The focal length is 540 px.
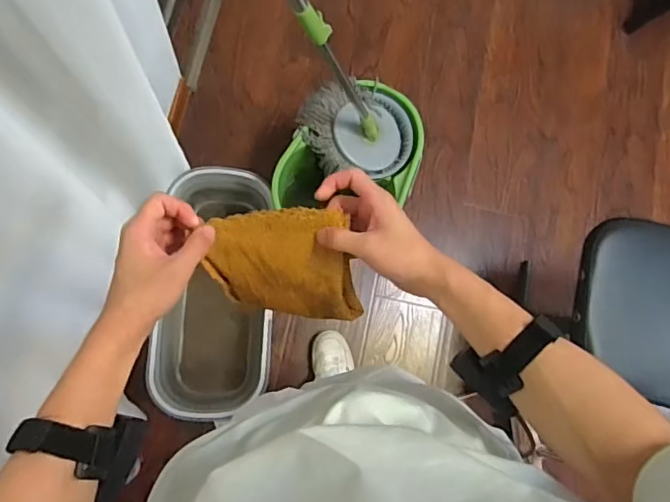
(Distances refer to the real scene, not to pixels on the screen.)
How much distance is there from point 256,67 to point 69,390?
1217 mm

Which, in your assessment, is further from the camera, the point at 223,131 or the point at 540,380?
the point at 223,131

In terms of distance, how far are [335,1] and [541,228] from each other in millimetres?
868

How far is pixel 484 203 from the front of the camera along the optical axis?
1487mm

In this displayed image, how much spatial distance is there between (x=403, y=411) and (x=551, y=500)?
167mm

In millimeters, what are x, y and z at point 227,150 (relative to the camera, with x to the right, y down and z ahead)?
(-283, -267, 1448)

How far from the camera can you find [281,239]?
0.484 metres

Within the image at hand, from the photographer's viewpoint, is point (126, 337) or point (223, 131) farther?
point (223, 131)

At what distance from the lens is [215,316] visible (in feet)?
5.734

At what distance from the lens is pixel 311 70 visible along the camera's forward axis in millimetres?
1512

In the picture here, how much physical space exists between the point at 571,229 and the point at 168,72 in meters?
1.146

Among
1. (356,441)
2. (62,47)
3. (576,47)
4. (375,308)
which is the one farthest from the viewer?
(576,47)

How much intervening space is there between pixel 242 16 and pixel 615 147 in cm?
115.3

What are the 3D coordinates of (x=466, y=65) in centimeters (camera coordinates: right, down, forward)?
(38.8, -54.5, 155.5)

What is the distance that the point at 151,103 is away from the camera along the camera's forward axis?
84.7 centimetres

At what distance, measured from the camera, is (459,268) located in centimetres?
44.3

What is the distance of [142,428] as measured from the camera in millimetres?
1195

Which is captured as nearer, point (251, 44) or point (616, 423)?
point (616, 423)

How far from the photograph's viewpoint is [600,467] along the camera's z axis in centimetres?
38.0

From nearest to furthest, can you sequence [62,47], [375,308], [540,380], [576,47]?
[540,380] < [62,47] < [375,308] < [576,47]

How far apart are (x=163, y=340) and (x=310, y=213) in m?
0.805

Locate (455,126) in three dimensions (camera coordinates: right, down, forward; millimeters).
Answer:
(349, -360, 1524)

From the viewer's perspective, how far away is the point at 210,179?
1226 mm
